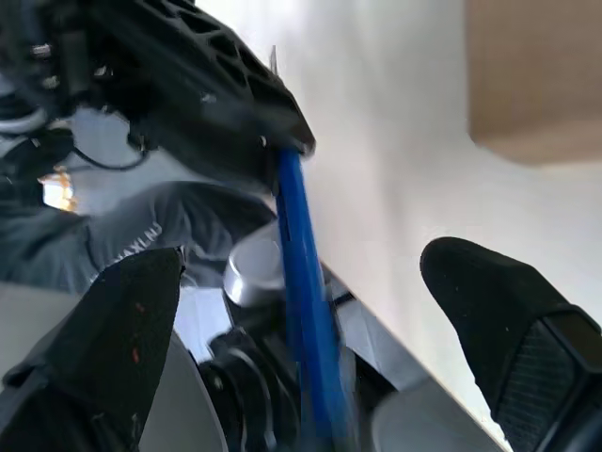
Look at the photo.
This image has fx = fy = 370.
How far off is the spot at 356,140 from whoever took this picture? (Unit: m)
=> about 0.201 m
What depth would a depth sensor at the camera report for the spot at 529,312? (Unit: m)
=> about 0.063 m
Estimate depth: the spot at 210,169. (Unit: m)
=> about 0.121 m
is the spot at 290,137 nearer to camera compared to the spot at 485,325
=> no
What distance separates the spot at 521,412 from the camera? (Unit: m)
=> about 0.064 m
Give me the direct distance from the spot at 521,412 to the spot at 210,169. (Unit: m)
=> about 0.103 m
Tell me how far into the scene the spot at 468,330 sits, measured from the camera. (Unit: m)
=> about 0.081 m
